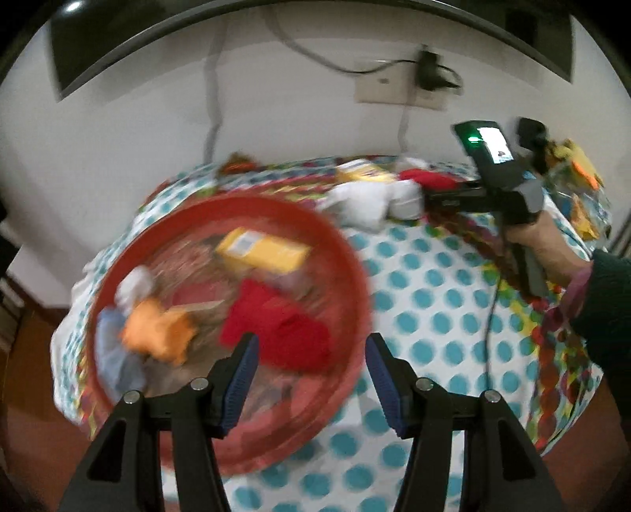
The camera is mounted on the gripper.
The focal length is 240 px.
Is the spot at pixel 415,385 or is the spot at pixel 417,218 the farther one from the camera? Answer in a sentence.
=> Looking at the spot at pixel 415,385 and the spot at pixel 417,218, the one further back is the spot at pixel 417,218.
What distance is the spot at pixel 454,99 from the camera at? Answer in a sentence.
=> From the look of it, the spot at pixel 454,99 is 31.4 cm from the camera.
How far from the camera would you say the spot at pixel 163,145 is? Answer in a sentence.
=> From the look of it, the spot at pixel 163,145 is 37.0 cm from the camera.
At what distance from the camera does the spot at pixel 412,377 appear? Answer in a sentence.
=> Seen from the camera, the spot at pixel 412,377 lies at a depth of 8.0 cm.
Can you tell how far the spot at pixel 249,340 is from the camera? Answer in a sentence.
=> From the viewpoint of this photo, the spot at pixel 249,340 is 10.7 cm away.
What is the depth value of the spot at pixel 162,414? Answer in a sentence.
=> The camera is separated from the spot at pixel 162,414 by 6.0 cm.
